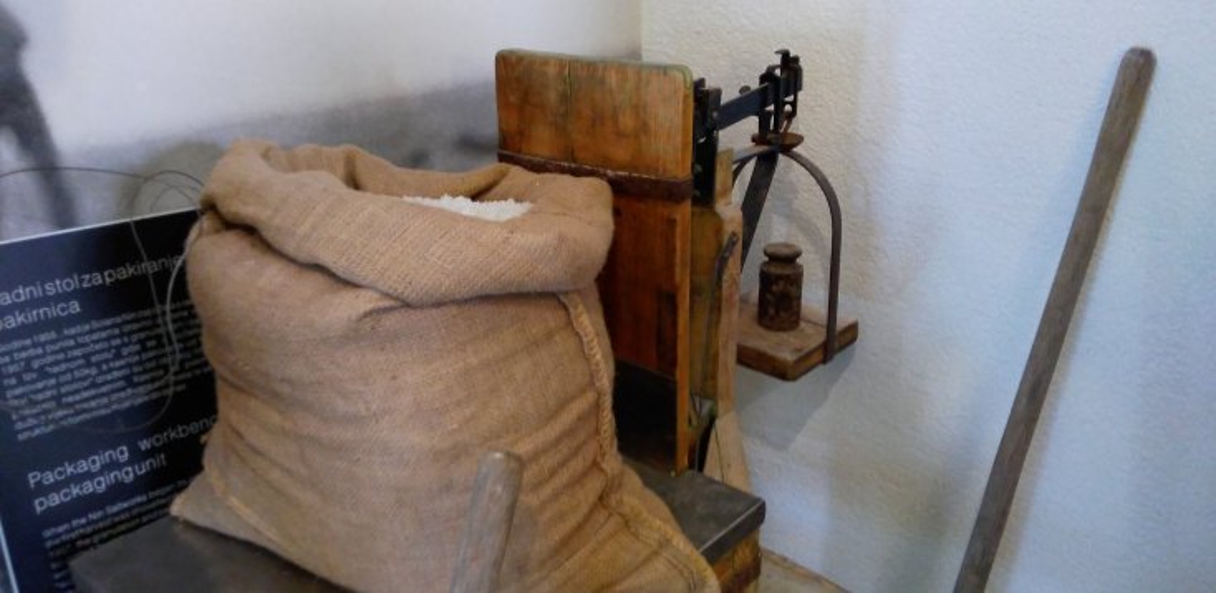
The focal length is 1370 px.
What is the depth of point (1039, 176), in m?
1.914
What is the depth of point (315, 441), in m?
1.455
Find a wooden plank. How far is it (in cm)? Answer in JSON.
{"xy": [646, 204], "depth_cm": 167.9}
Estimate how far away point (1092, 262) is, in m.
1.905
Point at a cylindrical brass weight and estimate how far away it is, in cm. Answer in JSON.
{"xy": [781, 289], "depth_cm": 205.2}
